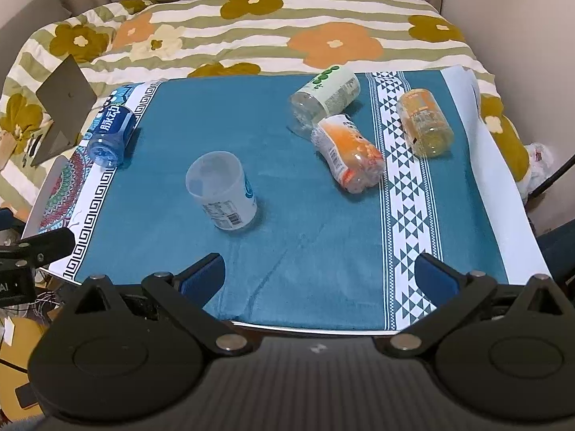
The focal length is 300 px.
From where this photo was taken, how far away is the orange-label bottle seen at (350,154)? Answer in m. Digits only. 0.322
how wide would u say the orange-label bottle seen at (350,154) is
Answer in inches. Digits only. 2.1
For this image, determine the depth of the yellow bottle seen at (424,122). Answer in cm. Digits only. 34.8
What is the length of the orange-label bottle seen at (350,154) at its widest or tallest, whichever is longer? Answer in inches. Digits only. 4.0
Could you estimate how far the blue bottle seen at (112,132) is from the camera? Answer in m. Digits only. 0.361
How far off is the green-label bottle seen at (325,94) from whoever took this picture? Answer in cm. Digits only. 36.8
